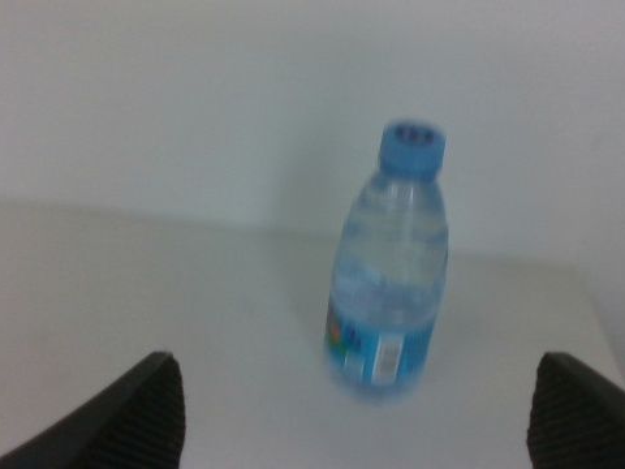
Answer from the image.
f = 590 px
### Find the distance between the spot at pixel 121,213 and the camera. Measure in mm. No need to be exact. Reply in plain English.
Looks like 495 mm.

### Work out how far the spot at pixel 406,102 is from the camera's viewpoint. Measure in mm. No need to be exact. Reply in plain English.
Close to 426 mm.

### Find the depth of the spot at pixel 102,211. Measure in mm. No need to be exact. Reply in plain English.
It's about 495 mm away.

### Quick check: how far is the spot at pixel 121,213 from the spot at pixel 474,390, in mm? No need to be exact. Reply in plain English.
They're about 312 mm apart.

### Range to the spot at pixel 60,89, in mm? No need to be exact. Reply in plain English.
Somewhere near 435 mm.

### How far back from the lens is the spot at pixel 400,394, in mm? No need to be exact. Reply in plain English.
361 mm, roughly.

